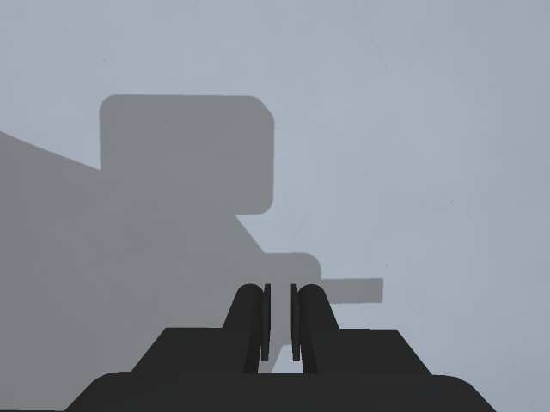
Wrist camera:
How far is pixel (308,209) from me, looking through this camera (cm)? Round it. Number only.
20

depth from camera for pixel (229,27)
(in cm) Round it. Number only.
18

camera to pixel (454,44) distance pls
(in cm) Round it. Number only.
19

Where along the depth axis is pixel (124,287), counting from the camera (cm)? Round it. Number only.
19

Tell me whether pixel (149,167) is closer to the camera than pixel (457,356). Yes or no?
yes

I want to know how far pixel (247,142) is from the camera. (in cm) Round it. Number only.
19

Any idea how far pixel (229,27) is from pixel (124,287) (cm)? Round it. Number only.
14

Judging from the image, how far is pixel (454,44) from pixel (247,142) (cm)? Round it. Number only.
12

